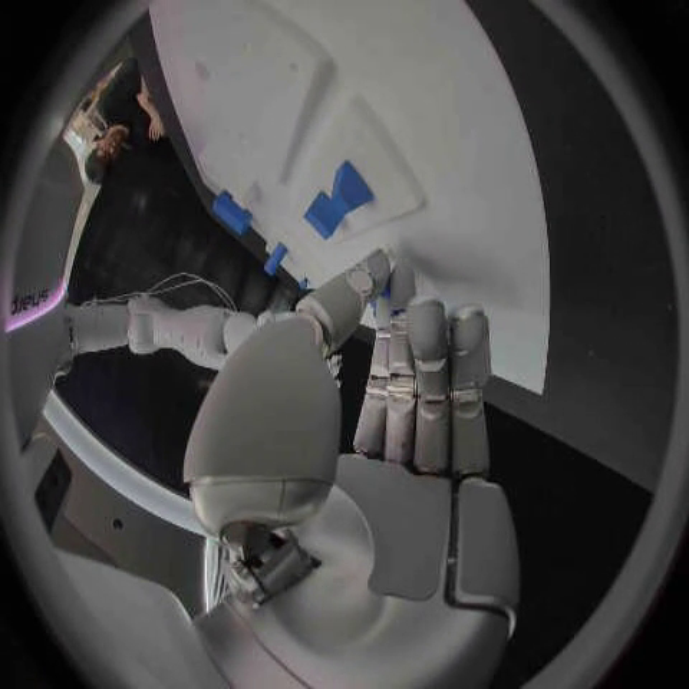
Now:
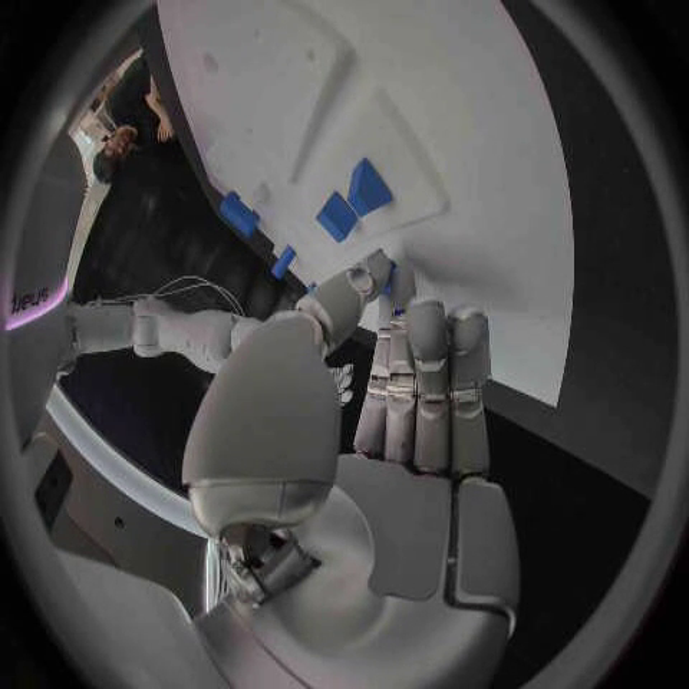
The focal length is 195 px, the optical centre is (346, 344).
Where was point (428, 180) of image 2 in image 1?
[405, 179]
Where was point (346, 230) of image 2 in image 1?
[332, 227]
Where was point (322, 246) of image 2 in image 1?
[310, 242]
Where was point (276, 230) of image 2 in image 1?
[268, 228]
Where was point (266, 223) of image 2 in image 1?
[258, 221]
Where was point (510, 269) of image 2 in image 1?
[487, 260]
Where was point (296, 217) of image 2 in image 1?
[286, 215]
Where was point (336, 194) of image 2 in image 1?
[322, 194]
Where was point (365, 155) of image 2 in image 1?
[346, 157]
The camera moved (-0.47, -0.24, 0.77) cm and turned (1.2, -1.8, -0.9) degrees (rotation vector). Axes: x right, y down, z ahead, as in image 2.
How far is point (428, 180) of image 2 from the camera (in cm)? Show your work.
Match in image 1: (405, 179)
Lens distortion: too large to triangulate
Depth by eye ≈ 6.6 cm
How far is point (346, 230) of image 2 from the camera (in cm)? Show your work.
Match in image 1: (332, 227)
Lens distortion: too large to triangulate
Depth by eye ≈ 10.9 cm
